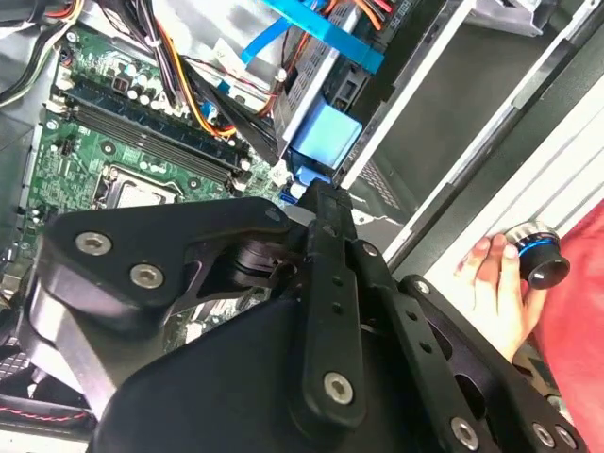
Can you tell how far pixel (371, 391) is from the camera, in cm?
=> 7.7 cm.
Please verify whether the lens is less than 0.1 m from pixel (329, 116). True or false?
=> False.
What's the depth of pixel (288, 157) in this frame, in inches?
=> 7.6 in.
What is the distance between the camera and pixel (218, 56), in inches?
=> 9.8 in.
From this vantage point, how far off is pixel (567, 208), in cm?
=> 42.8 cm.
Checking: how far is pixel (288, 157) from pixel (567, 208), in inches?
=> 15.5 in.
